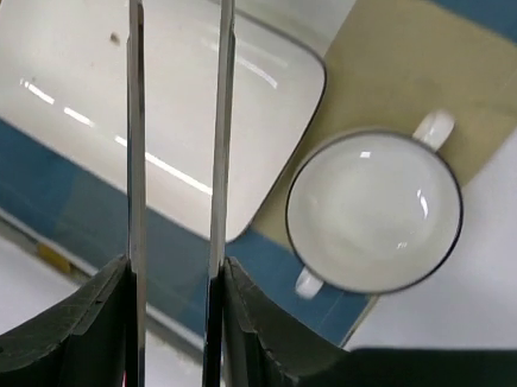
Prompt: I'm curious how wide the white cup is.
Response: 10.5cm

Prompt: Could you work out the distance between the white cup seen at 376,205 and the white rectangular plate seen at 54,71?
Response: 27.0cm

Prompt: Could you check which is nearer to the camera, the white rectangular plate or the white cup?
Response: the white cup

